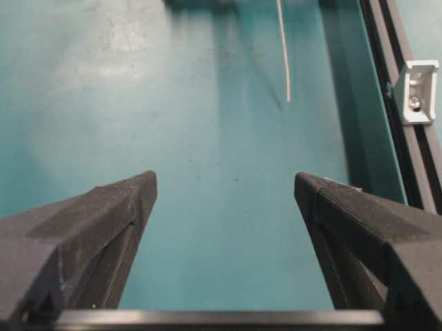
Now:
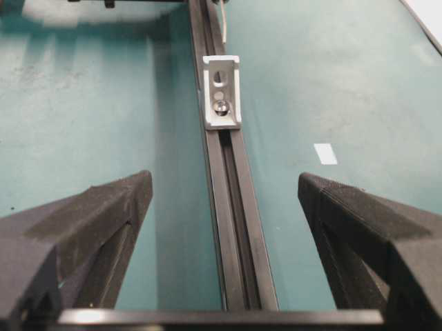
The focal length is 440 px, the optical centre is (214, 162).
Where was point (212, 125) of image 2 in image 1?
[409, 121]
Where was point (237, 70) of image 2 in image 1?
[435, 73]
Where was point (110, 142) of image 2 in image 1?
[302, 123]
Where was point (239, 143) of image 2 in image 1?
[432, 137]
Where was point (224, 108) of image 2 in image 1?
[418, 104]
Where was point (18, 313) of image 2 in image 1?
on the gripper
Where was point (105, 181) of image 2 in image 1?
[304, 159]
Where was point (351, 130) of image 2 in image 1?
out of view
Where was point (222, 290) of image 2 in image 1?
hidden
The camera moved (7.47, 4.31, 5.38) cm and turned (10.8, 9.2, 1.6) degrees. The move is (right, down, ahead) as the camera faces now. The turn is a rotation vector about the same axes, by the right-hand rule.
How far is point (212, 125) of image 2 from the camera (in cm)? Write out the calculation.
Same point in image 1: (409, 121)
Lens distortion: small
Without the rotation = (409, 121) rotated by (-10.8, -9.2, -1.6) degrees = (329, 200)
Shift in x = 329 − 212 = 117 px
Pixels from centre = 329 − 214 = 115 px
Depth = (focal length × move right − pixels from centre × move ahead) ÷ shift = (440 × 7.47 − 115 × 5.38) ÷ 117 = (3286.8 − 618.7) ÷ 117 = 2668.1 ÷ 117 = 22.8 cm
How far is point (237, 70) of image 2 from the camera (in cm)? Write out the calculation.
Same point in image 1: (435, 73)
Lens distortion: small
Without the rotation = (435, 73) rotated by (-10.8, -9.2, -1.6) degrees = (348, 155)
Shift in x = 348 − 237 = 111 px
Pixels from centre = 348 − 214 = 134 px
Depth = (focal length × move right − pixels from centre × move ahead) ÷ shift = (440 × 7.47 − 134 × 5.38) ÷ 111 = (3286.8 − 720.92) ÷ 111 = 2565.88 ÷ 111 = 23.1 cm
